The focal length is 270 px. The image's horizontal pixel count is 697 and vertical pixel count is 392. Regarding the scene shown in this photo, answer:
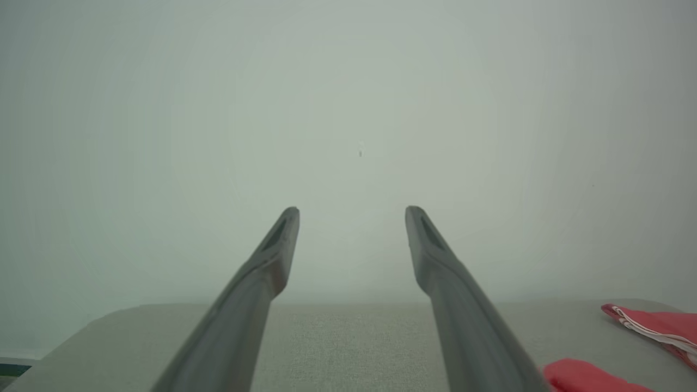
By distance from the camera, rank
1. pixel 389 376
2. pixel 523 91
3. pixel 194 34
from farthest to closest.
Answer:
pixel 523 91
pixel 194 34
pixel 389 376

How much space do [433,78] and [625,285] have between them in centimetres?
73.9

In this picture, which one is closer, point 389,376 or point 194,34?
point 389,376

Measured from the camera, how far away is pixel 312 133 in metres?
0.53

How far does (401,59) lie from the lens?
0.52 m

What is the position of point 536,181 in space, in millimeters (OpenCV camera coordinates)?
(419, -59, 582)

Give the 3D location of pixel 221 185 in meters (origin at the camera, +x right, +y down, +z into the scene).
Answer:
(-0.262, -0.045, 0.545)

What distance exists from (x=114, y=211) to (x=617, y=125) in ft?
3.67

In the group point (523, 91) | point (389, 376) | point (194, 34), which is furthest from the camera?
point (523, 91)

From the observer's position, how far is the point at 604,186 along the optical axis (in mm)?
595

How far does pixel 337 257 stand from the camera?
595 mm

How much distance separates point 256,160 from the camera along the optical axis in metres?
0.54

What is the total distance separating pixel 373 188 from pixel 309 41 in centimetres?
31.1

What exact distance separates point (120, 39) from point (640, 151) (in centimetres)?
114.0

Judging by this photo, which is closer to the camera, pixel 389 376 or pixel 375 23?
pixel 389 376

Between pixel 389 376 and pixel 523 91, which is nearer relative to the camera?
pixel 389 376

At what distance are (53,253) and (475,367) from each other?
2.782 feet

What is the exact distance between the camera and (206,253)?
22.60 inches

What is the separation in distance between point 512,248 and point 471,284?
2.102 ft

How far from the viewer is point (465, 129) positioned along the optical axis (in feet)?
1.80

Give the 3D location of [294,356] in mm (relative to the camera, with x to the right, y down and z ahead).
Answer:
(-69, 190, 334)

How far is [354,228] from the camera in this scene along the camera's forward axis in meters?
0.58

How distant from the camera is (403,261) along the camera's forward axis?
60.5cm
